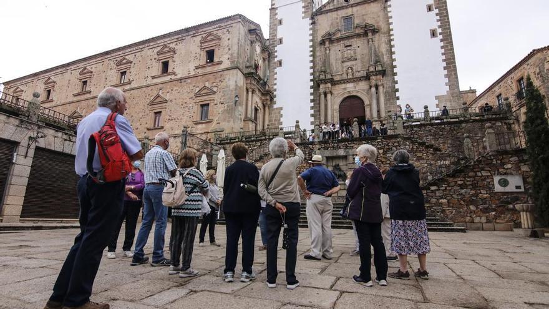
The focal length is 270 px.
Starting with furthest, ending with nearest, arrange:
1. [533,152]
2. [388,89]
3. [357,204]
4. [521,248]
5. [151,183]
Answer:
[388,89] > [533,152] > [521,248] > [151,183] > [357,204]

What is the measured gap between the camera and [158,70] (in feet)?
73.9

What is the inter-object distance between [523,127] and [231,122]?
50.1 ft

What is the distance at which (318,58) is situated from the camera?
867 inches

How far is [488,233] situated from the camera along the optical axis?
8.58m

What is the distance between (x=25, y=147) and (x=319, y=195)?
10.6m

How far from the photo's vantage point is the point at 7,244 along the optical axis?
17.2 ft

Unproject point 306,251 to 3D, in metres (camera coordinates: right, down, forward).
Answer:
(0.58, 1.78, 4.93)

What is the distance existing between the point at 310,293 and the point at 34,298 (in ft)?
7.78

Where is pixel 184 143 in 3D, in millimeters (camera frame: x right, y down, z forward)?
(-5461, -647, 16344)

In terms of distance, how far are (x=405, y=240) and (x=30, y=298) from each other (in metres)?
3.78

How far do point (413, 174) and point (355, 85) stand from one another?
18.4 m

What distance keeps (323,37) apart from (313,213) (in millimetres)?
20415

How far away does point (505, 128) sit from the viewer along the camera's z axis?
13.9 m

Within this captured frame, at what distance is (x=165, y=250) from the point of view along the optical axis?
16.4 ft

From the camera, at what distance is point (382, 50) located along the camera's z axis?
2017cm

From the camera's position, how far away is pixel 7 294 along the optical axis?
2303mm

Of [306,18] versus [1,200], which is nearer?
[1,200]

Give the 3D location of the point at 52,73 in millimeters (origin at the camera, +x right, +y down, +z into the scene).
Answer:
(-22193, -8053, 26812)

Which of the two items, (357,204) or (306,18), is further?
(306,18)

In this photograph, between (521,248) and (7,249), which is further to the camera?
(521,248)

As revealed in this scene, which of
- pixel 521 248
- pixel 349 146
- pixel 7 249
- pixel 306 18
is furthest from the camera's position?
pixel 306 18

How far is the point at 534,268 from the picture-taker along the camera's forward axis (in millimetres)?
3732
